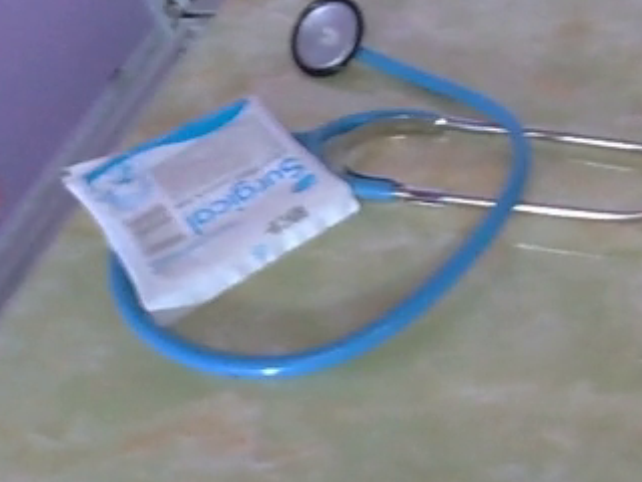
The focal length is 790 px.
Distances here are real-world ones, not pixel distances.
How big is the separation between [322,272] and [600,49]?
20.3 centimetres

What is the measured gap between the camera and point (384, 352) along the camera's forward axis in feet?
0.985

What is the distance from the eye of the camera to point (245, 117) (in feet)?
1.313

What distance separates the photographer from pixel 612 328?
0.932 ft

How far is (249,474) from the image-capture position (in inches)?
10.82

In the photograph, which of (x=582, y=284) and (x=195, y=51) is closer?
(x=582, y=284)

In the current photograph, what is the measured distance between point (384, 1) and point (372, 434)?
30.7cm

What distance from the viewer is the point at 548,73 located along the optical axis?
40.9 centimetres

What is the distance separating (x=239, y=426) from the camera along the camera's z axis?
291 millimetres

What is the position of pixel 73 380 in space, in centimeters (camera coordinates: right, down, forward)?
(-9.7, 5.6, 32.6)

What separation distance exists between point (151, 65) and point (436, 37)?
186 mm

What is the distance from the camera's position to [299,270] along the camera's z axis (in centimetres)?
34.2

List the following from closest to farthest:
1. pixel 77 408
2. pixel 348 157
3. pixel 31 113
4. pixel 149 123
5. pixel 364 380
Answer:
pixel 364 380 < pixel 77 408 < pixel 348 157 < pixel 149 123 < pixel 31 113

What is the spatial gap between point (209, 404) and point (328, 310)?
59mm

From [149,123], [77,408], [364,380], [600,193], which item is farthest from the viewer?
[149,123]

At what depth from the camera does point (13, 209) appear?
483 mm

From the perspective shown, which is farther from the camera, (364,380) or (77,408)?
(77,408)

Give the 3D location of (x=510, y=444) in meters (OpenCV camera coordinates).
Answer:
(0.065, 0.069, 0.259)

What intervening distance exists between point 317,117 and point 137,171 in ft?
0.312

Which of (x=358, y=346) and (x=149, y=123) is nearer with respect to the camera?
(x=358, y=346)

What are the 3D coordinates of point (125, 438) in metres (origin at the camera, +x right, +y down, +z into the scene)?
(-0.072, 0.074, 0.299)

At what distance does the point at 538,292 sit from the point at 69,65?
1.136 ft

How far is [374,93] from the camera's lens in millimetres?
427
